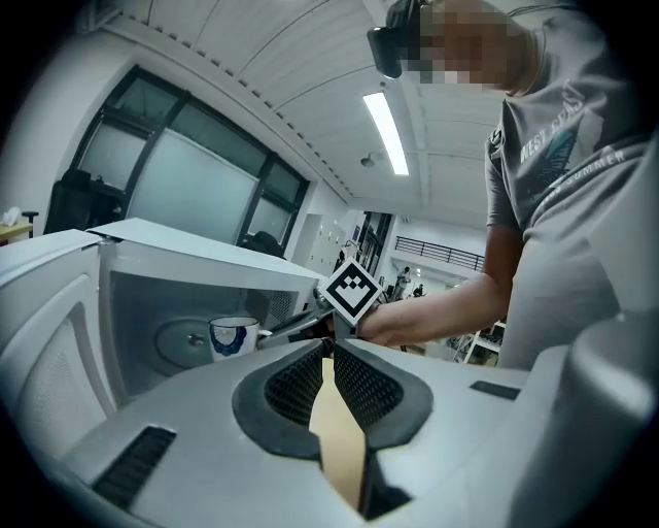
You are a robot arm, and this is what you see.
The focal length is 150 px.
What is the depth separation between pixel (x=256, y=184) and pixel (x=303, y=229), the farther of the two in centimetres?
57 centimeters
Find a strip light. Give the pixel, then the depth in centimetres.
(x=387, y=133), 130 centimeters
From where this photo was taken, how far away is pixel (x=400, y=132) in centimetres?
156 centimeters
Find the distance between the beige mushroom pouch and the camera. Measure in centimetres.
This image doesn't seem to have a beige mushroom pouch in it.
